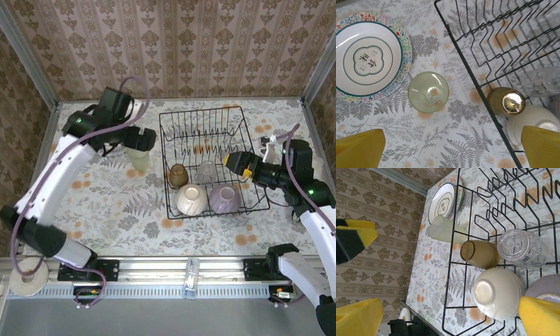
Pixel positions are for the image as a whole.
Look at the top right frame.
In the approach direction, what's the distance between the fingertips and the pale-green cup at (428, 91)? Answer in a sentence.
The gripper's remaining advance to be level with the pale-green cup at (428, 91) is 15.6 cm.
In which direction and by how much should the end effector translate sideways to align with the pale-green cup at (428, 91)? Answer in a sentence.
Seen from the wrist camera, the pale-green cup at (428, 91) is offset from the fingertips by 4.1 cm to the left.
